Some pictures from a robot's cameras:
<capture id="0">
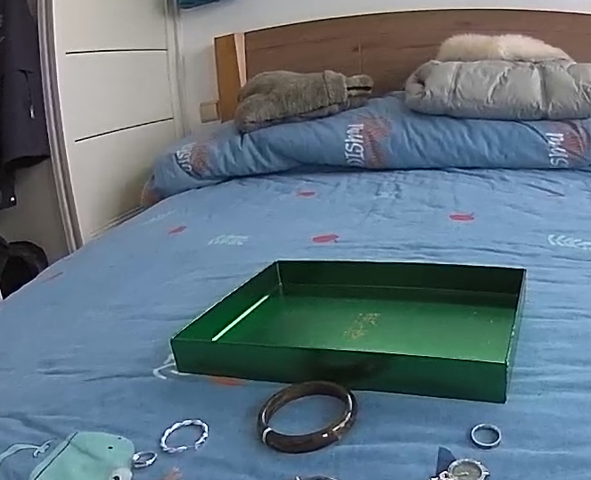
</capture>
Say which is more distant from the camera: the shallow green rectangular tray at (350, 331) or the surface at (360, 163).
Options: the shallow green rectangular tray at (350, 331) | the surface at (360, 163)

the surface at (360, 163)

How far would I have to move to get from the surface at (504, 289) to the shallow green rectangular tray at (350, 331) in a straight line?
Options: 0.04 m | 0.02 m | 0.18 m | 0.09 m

0.18 m

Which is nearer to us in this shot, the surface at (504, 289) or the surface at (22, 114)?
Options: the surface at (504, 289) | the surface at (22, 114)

the surface at (504, 289)

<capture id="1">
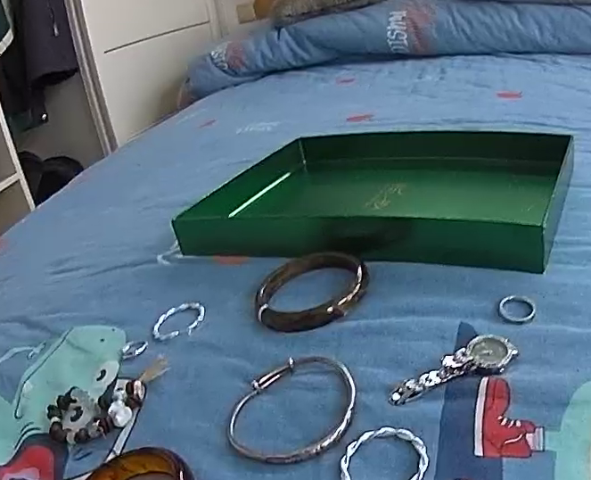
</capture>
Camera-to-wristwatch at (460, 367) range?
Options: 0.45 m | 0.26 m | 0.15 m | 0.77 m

0.26 m

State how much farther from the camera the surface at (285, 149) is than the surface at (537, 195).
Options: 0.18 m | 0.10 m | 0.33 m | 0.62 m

0.18 m

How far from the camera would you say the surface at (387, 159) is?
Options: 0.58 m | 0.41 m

0.58 m

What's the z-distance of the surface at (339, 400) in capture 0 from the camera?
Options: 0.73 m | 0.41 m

0.41 m

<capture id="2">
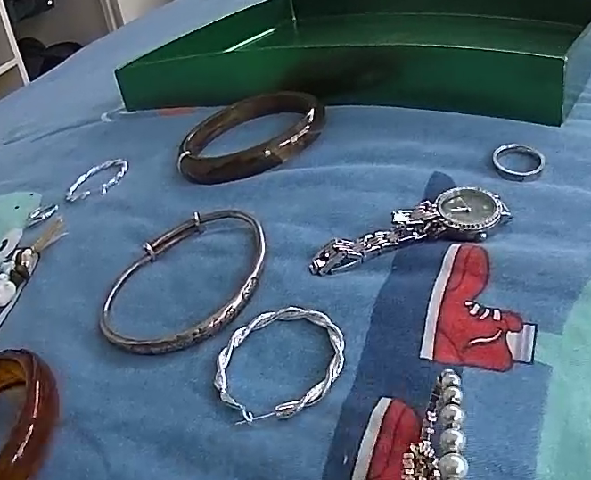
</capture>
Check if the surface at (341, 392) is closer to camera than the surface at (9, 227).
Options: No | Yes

Yes

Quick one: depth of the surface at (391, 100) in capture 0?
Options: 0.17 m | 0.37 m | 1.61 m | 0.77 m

1.61 m

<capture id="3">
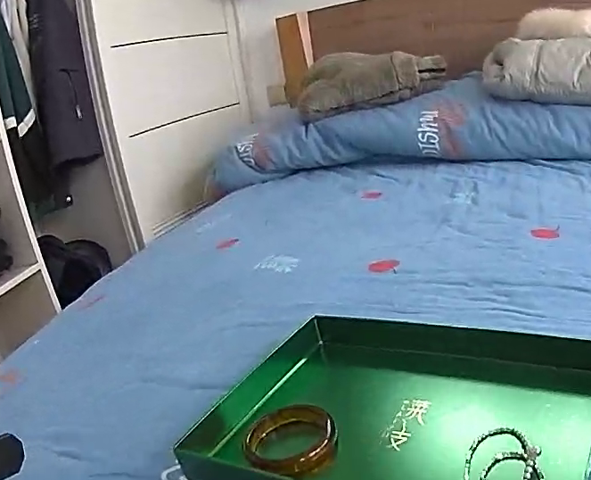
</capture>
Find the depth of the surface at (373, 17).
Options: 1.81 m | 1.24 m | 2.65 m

1.81 m

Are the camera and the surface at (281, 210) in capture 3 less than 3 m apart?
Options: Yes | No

Yes

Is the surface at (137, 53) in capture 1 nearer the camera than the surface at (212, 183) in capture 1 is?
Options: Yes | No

No

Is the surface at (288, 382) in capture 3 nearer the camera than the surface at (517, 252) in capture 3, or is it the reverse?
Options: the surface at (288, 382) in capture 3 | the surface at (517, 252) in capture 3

the surface at (288, 382) in capture 3

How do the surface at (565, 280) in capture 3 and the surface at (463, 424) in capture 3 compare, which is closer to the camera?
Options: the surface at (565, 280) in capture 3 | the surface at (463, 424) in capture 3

the surface at (463, 424) in capture 3

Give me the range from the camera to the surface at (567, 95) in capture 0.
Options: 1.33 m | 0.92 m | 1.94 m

1.33 m

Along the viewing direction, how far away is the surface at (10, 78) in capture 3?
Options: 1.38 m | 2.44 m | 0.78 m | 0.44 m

1.38 m

